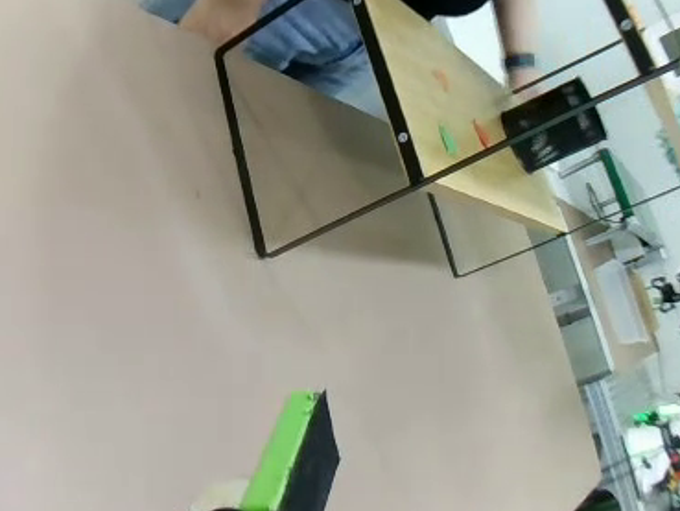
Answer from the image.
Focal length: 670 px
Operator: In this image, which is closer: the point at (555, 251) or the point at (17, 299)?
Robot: The point at (17, 299).
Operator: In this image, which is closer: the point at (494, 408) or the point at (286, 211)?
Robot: The point at (286, 211).
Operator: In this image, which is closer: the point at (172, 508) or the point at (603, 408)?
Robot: The point at (172, 508).
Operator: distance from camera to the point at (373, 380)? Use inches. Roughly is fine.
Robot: 25 inches.
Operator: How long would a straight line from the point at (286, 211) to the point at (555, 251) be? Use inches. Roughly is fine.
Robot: 60 inches.
